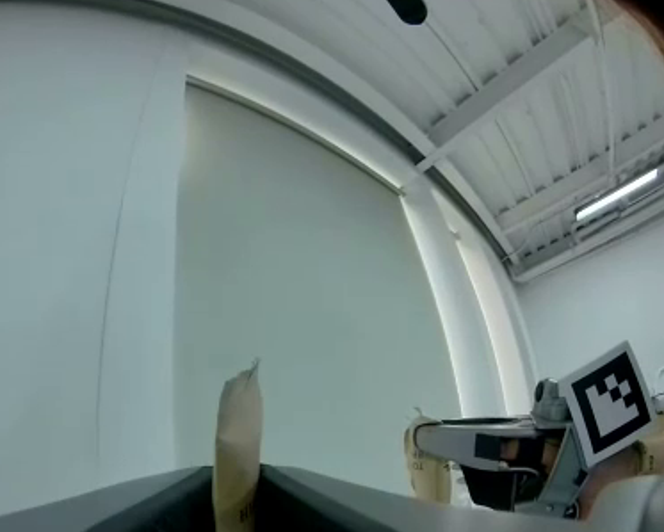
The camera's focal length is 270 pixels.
1. From the camera's point of view, which is nearer: the point at 424,308 or the point at 376,139?
point at 424,308
2. Can you tell how far the point at 127,283 is from the camera? I need it in inches. Just the number.
12.4
3. How far away does the point at 426,340 sit from the point where this was shot? I need it in inches. Just the number.
52.4
4. which is deeper the point at 264,143 or the point at 202,239
point at 264,143
5. How far does the point at 157,276 lie from the point of view of this shot? I need it in inches. Just the number.
14.0
6. If you stretched a string from the point at 376,139 straight to the point at 264,143, how long would it be? I need it in inches. Just the number.
33.9
